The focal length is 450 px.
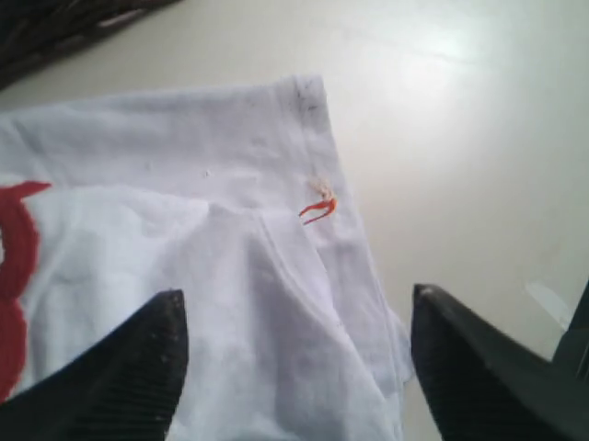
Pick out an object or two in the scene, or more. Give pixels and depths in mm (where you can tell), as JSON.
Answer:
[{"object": "table", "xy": [459, 118], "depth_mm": 370}, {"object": "white T-shirt", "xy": [185, 267]}]

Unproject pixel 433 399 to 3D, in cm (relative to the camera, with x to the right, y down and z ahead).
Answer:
(3.2, 4.6, 10.6)

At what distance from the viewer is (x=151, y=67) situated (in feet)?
0.92

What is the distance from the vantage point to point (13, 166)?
0.751 feet

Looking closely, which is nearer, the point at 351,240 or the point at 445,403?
the point at 445,403

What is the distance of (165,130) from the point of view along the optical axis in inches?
10.54

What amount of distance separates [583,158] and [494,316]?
20.0cm

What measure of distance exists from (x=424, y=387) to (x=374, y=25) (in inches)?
12.74

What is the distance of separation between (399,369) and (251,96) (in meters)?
0.19

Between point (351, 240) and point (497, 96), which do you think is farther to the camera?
point (497, 96)

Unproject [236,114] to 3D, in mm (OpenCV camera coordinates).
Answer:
(-36, -55, 291)

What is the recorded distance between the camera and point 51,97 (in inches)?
9.82

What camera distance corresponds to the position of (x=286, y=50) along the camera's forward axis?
326mm

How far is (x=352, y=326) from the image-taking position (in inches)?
10.28

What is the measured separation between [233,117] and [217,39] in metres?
0.06

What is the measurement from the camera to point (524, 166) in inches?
14.88

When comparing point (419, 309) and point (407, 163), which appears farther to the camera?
point (407, 163)

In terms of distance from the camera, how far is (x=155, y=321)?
0.320 feet
